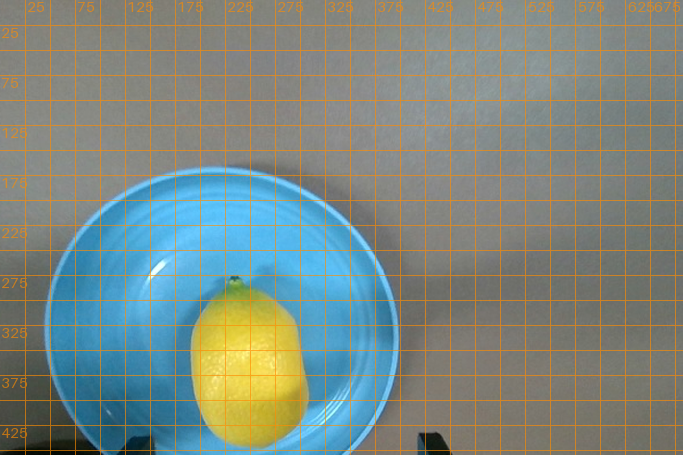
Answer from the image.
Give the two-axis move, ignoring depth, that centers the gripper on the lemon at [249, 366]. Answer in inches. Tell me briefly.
0.8 inches left and 0.5 inches up, then it's aligned.
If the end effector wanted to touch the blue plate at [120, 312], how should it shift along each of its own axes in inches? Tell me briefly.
Head 4.0 inches left, 1.2 inches up and 3.7 inches forward.
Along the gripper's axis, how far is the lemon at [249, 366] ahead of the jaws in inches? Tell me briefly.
2.0 inches along the approach axis.
